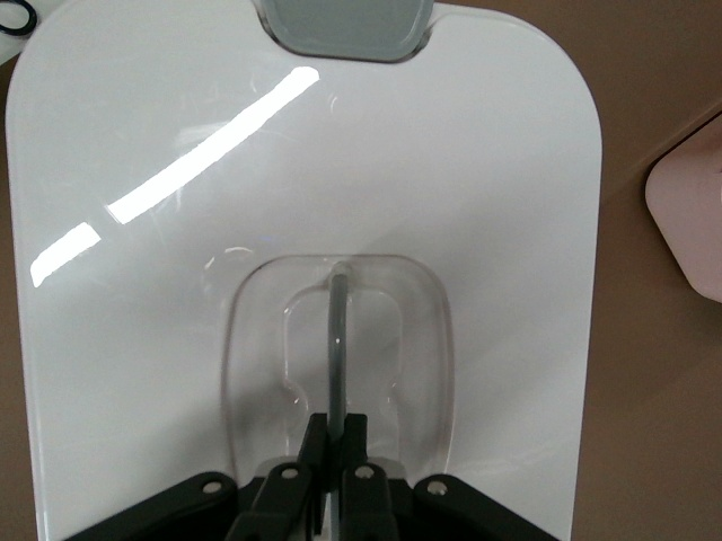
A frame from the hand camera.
Input: What's the camera depth reading for point 584,320?
Output: Approximately 187 millimetres.
Input: Where in the image do you see the thin handle bar, and how far from the camera (in millimeters)? If it isn't there, say "NOT_FOUND".
Output: 337,338, 158 millimetres
Input: Could you estimate how far point 121,173 is from the camera?
Output: Approximately 154 millimetres.
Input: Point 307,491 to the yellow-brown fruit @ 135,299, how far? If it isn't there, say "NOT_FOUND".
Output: NOT_FOUND
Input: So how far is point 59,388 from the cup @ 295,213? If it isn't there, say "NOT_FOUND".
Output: NOT_FOUND
